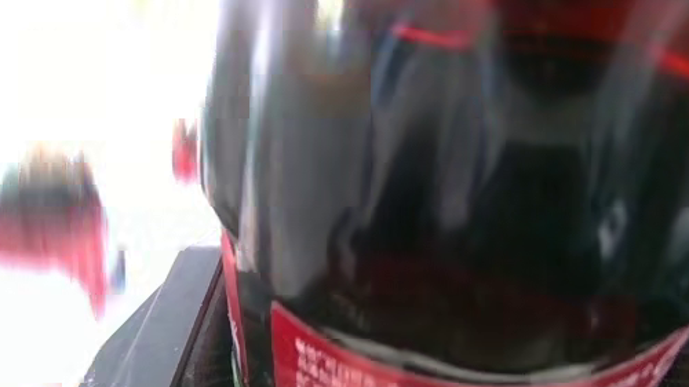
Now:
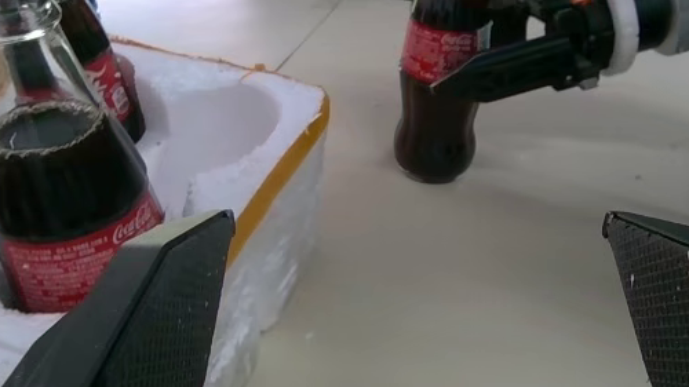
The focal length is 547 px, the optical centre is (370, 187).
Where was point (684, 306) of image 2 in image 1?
on the gripper
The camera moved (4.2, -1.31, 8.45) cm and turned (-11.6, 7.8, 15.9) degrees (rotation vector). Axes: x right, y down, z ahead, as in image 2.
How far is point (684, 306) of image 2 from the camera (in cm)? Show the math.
Match in image 1: it moves with the camera, so can't triangulate
Depth by eye ≈ 7.8 cm
